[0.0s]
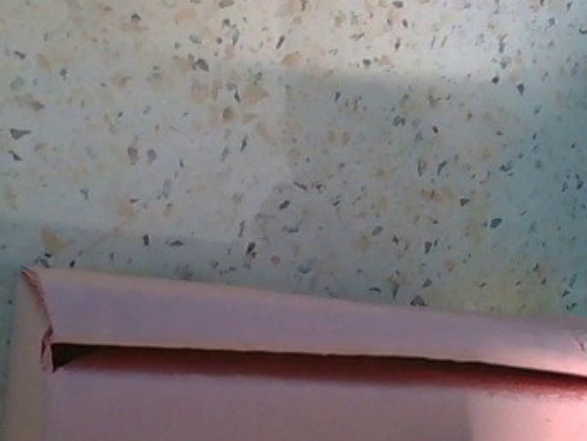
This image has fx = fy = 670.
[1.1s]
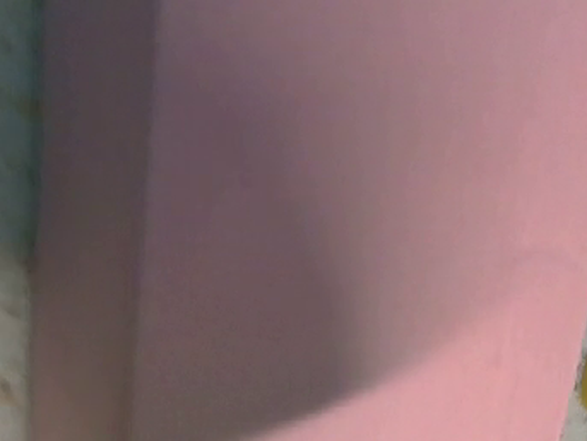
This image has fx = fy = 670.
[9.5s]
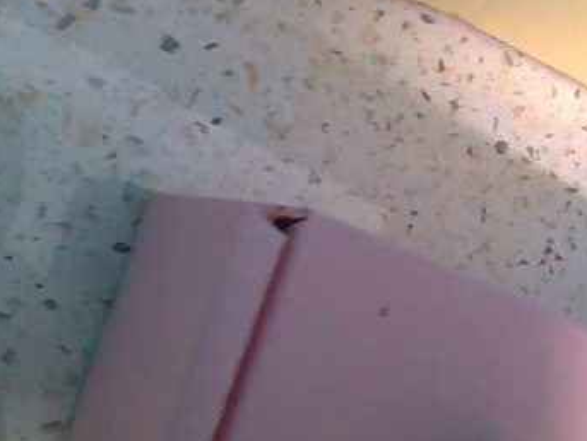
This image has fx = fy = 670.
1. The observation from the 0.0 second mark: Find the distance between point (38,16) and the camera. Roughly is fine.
100 millimetres
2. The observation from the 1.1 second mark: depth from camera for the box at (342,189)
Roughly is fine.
96 millimetres
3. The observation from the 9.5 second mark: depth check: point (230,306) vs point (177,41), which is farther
Point (177,41)
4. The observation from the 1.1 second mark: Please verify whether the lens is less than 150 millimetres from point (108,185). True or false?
True
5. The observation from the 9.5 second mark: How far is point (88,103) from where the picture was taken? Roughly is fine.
101 millimetres
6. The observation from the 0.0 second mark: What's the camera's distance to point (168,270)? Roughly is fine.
115 millimetres
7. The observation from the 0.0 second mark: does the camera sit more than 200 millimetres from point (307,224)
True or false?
False
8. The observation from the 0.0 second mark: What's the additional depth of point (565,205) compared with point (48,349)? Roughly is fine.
103 millimetres
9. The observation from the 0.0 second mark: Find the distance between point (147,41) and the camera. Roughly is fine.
109 millimetres
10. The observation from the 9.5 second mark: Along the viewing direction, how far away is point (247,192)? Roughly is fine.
116 millimetres
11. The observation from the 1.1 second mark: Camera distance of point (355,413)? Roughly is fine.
107 millimetres
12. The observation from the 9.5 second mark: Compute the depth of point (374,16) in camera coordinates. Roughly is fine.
125 millimetres
